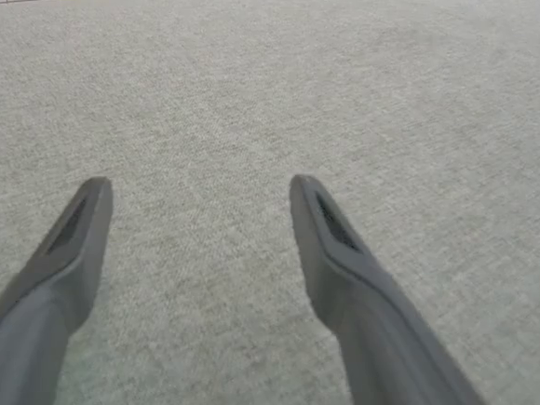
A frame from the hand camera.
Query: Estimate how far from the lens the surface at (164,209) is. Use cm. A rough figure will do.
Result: 14 cm
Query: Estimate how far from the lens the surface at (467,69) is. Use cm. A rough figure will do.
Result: 26 cm
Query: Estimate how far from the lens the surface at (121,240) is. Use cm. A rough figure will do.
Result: 13 cm
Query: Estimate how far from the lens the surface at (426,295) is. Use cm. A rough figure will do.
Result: 14 cm
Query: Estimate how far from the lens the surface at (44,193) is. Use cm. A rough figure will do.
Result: 13 cm
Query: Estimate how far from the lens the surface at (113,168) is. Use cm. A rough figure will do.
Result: 15 cm
